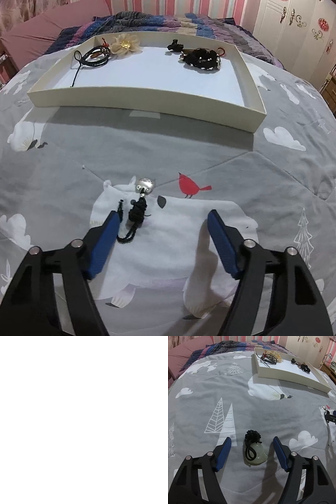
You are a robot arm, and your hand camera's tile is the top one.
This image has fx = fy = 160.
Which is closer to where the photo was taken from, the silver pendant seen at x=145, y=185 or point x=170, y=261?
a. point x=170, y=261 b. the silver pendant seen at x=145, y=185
a
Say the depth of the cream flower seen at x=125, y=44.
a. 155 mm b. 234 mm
b
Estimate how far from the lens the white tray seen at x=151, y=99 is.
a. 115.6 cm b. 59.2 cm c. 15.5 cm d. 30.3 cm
c
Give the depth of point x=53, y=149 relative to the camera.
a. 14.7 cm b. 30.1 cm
a
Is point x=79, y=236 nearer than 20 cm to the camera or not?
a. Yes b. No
a
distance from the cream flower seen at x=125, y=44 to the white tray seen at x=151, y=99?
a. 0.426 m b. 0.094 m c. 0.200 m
c
